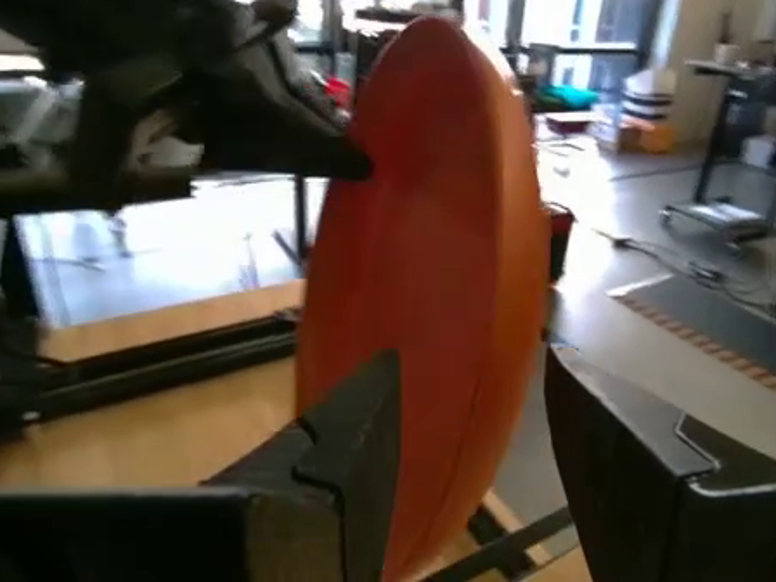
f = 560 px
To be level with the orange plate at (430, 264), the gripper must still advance twelve centimetres.
